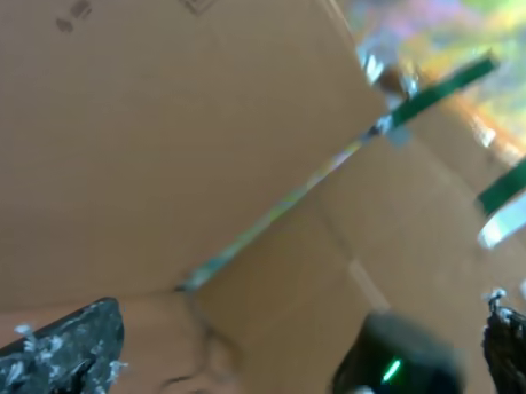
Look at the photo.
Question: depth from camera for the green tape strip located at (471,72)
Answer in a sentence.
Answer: Along the camera's viewing axis, the green tape strip located at (471,72) is 89.7 cm out.

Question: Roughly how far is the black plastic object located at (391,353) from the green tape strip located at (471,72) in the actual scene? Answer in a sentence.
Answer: distance from the black plastic object located at (391,353) to the green tape strip located at (471,72) is roughly 84.7 cm

